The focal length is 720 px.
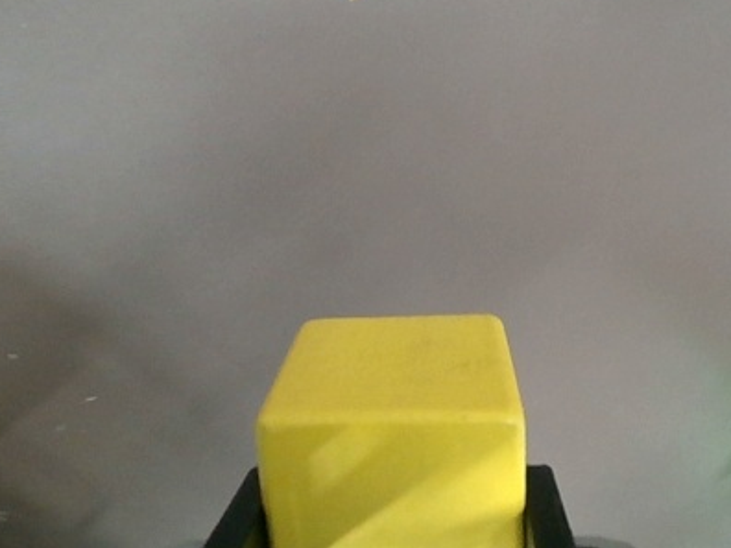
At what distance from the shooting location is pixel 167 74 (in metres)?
0.402

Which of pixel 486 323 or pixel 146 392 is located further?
pixel 146 392

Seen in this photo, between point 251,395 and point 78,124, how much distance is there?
0.210 m

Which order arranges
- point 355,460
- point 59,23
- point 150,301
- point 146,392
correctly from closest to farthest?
1. point 355,460
2. point 59,23
3. point 150,301
4. point 146,392

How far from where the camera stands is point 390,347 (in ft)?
0.526

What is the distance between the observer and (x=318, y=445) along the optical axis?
0.438 ft

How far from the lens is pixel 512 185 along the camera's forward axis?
1.460 ft

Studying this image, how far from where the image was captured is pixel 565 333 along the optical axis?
50.2 cm

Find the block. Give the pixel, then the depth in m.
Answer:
(394,475), 0.134 m

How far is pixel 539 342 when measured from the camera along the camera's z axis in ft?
1.654

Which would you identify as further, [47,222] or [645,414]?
[645,414]

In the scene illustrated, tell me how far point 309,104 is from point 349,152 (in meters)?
0.037

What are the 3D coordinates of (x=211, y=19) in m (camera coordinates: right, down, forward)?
(-0.082, -0.137, 0.389)

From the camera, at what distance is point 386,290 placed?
18.74 inches

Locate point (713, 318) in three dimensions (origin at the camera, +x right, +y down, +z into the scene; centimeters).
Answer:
(25.8, 3.3, 50.5)

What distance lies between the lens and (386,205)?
17.58 inches

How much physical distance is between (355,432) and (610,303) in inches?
15.79

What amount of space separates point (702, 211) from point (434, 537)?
1.316ft
